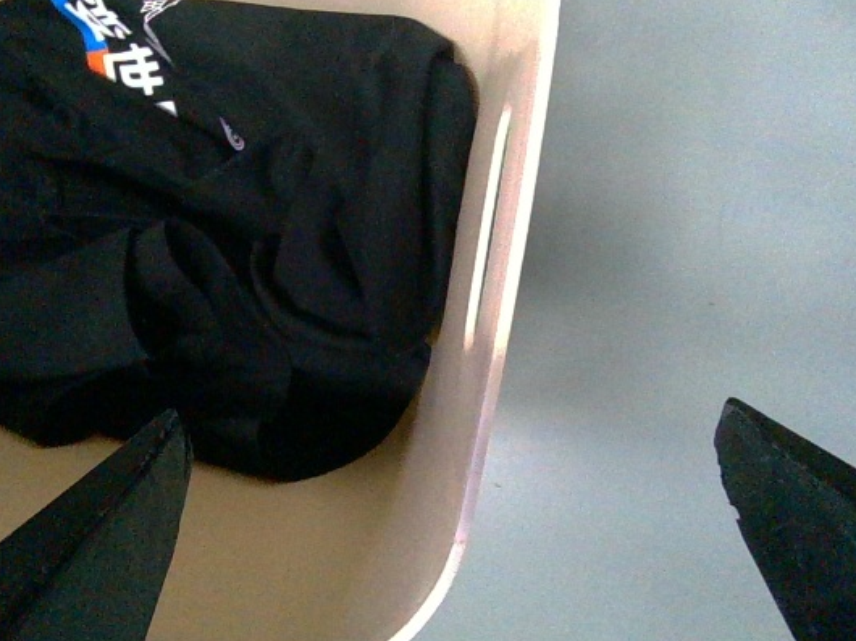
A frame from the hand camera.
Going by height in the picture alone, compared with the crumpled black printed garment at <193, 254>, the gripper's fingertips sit lower.
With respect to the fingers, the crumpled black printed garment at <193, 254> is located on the left.
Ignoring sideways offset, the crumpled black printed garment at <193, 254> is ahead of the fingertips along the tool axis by 214 mm.
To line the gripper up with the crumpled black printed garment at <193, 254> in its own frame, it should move 107 mm left and 84 mm down.
